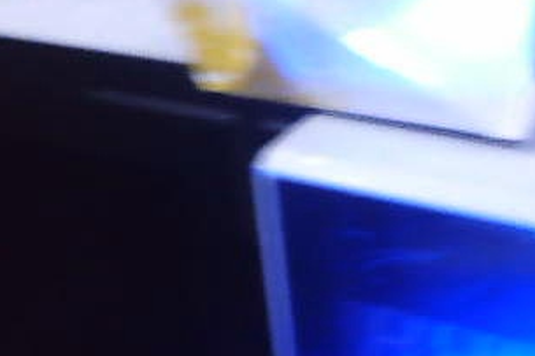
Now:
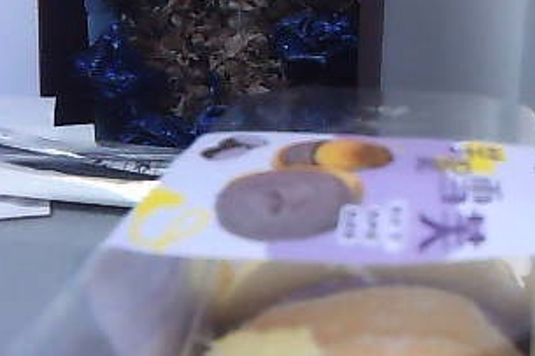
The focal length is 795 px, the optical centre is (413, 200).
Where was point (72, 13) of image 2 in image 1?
out of view
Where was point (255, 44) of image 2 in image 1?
out of view
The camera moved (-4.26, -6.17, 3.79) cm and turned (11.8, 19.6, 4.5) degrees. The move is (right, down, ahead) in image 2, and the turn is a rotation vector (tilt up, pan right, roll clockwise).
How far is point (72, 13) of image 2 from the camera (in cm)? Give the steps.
Same point in image 1: out of view, so can't triangulate
Estimated depth: about 53.5 cm
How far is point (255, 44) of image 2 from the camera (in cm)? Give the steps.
Same point in image 1: out of view, so can't triangulate
Estimated depth: about 53.7 cm
